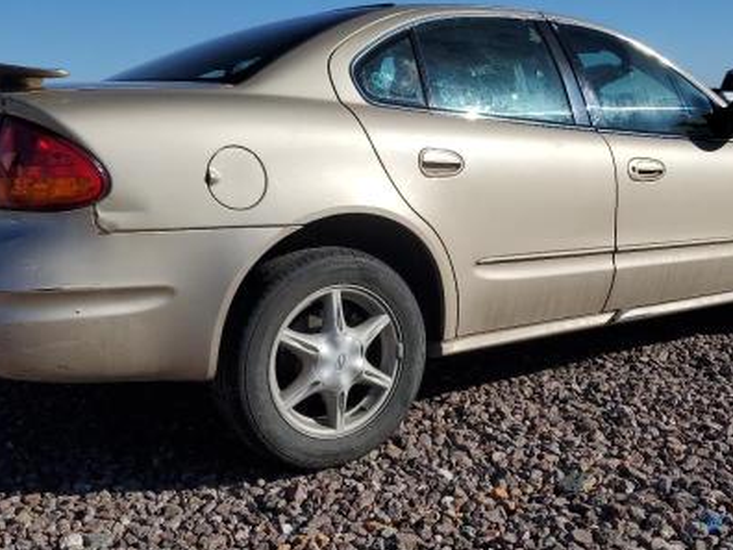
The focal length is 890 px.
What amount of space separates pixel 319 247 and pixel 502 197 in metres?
0.70

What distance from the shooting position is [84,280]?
2427 mm

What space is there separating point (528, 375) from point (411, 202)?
1203 millimetres

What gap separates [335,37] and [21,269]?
1276 mm

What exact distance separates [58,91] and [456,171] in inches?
49.4

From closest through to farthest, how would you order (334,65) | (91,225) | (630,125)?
(91,225)
(334,65)
(630,125)

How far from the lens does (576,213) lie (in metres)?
3.30

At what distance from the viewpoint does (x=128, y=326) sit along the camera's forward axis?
250 cm

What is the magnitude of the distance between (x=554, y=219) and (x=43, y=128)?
1.76m

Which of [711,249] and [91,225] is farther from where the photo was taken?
[711,249]

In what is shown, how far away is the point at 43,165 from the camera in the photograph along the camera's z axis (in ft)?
7.97

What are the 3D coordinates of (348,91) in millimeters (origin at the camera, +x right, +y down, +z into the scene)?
(-56, -603, 2925)

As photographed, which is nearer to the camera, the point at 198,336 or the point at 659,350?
the point at 198,336

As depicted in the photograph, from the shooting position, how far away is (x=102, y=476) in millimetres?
2859

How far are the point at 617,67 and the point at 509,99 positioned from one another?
0.69m

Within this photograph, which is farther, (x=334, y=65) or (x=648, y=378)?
(x=648, y=378)

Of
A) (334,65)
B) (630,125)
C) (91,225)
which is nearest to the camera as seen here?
(91,225)

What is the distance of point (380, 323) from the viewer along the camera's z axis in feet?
9.44

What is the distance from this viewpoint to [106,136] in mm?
2437

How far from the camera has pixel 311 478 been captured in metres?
2.81

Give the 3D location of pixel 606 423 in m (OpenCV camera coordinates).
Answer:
(0.87, 0.54, 3.18)

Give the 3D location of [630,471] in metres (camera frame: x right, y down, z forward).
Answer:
(0.84, 0.62, 2.77)

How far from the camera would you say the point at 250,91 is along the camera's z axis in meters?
2.77
